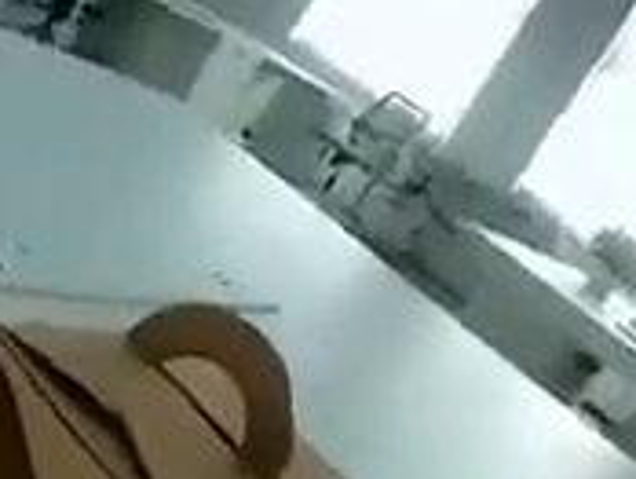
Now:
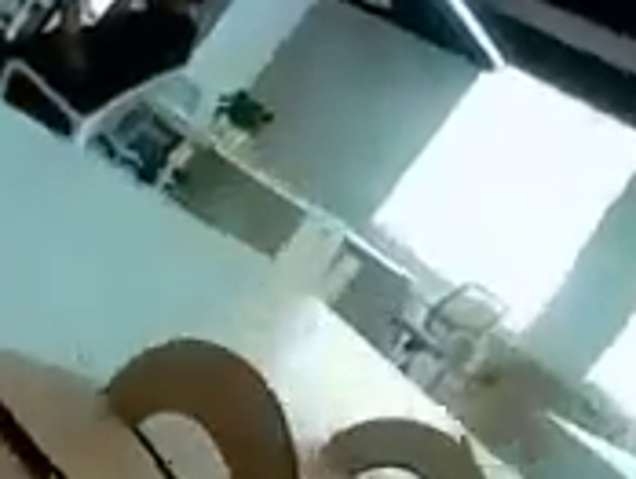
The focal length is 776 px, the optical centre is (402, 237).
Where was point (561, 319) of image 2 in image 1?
[483, 127]
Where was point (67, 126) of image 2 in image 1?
out of view
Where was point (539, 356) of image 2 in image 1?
[463, 163]
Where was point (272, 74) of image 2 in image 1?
out of view
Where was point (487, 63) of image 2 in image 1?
out of view
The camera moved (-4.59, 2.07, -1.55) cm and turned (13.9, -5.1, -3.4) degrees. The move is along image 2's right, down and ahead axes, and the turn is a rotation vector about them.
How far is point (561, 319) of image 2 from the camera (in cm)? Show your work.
In image 1: (483, 127)
Lens distortion: small
Without the rotation = (483, 127) rotated by (-13.9, 5.1, 3.4) degrees = (554, 323)
Disparity in x = 554 − 561 = -7 px, too small to triangulate
Depth ≈ 491.8 cm
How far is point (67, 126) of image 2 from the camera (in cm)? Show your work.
In image 1: out of view, so can't triangulate
Depth ≈ 211.2 cm
